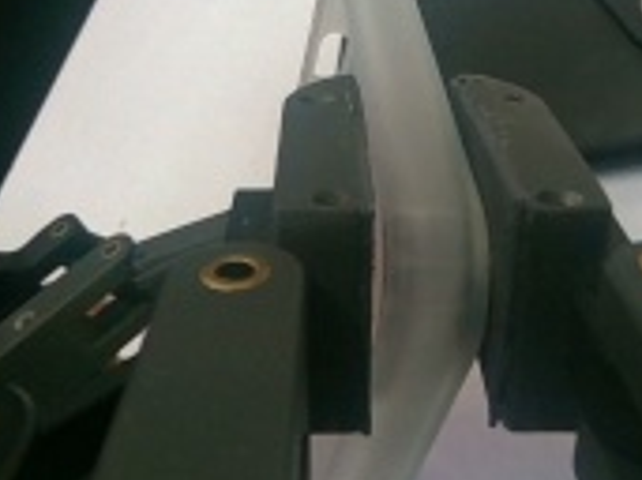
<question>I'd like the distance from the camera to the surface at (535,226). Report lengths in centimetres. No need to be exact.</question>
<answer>In this image, the depth of the surface at (535,226) is roughly 8 cm.</answer>
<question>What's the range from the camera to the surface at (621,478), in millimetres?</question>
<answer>Relative to the camera, the surface at (621,478) sits at a depth of 73 mm.</answer>
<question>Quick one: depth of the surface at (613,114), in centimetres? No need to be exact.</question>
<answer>The estimated depth of the surface at (613,114) from the camera is 21 cm.</answer>
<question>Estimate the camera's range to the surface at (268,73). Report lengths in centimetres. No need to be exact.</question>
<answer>Looking through the camera, the surface at (268,73) is about 34 cm away.</answer>
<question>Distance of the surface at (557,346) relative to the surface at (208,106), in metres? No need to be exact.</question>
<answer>Straight-line distance, the surface at (208,106) to the surface at (557,346): 0.31 m.</answer>
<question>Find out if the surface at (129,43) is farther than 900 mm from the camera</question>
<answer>No.</answer>
